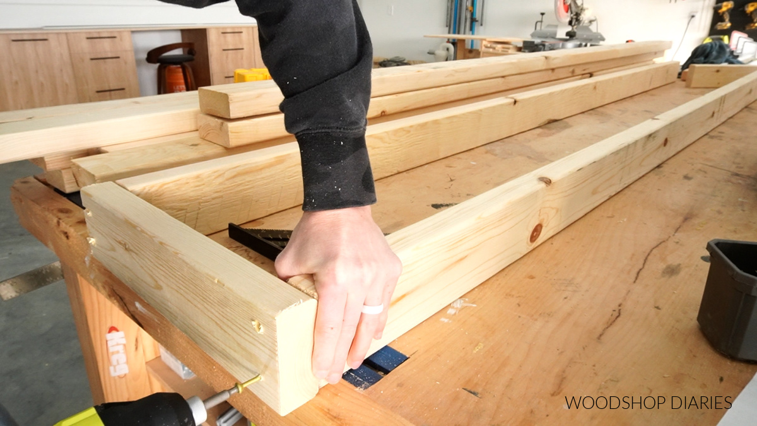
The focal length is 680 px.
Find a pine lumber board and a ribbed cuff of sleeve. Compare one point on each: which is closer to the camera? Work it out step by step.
Pine lumber board: pixel (386, 150), depth ≈ 114.3 cm
Ribbed cuff of sleeve: pixel (335, 170), depth ≈ 66.0 cm
Compare the depths: 66.0 < 114.3
Closer to the camera: ribbed cuff of sleeve
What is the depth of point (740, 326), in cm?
69.9
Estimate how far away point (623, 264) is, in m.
0.917
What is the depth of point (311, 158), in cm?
66.3
